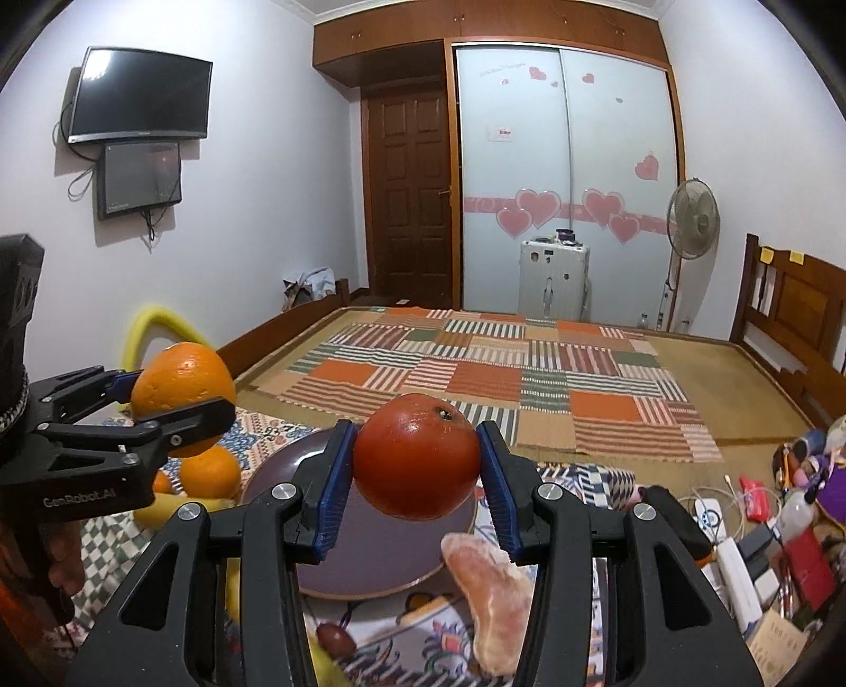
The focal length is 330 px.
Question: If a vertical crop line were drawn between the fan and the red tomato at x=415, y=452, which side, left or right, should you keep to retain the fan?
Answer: Right.

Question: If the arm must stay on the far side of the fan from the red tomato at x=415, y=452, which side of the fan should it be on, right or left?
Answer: Right.

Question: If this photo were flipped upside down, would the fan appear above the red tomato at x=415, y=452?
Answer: No.

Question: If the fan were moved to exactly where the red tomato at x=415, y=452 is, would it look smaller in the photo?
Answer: No.

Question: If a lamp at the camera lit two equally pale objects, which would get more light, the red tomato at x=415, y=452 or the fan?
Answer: The red tomato.

